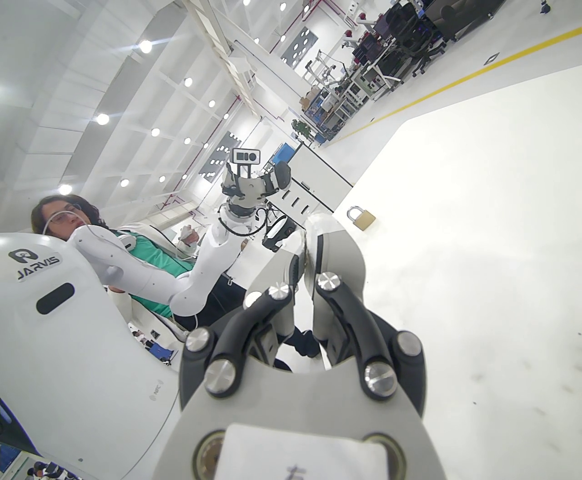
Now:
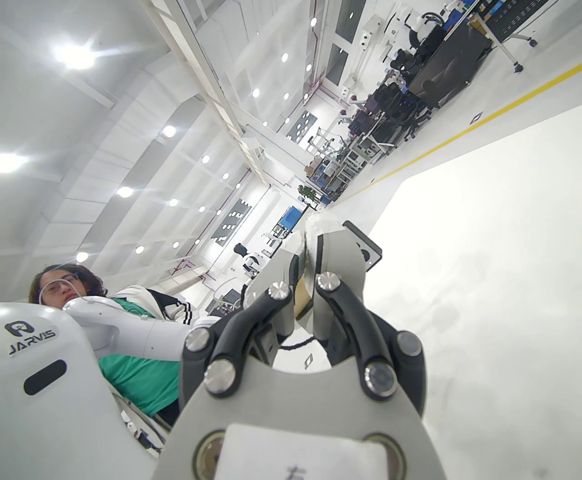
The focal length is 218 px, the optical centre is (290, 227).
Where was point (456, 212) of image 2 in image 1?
[451, 157]
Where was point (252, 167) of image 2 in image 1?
[241, 94]
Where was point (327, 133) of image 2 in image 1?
[328, 58]
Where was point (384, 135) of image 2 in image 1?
[392, 66]
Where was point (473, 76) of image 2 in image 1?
[497, 9]
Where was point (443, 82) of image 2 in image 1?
[464, 11]
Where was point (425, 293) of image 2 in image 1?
[407, 232]
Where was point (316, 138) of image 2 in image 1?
[315, 63]
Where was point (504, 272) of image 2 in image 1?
[483, 217]
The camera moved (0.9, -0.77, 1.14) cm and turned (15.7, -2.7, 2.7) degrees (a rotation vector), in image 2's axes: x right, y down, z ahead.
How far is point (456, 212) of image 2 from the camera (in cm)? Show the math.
In image 1: (451, 157)
Lens distortion: too large to triangulate
Estimated depth ≈ 39.9 cm
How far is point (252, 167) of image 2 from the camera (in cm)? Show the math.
In image 1: (241, 94)
Lens distortion: small
With the camera's turn undone = (241, 94) rotated by (-15.7, 2.7, -2.7) degrees = (252, 168)
Parallax in y = 168 - 167 = 1 px, too small to triangulate
Estimated depth ≈ 680.1 cm
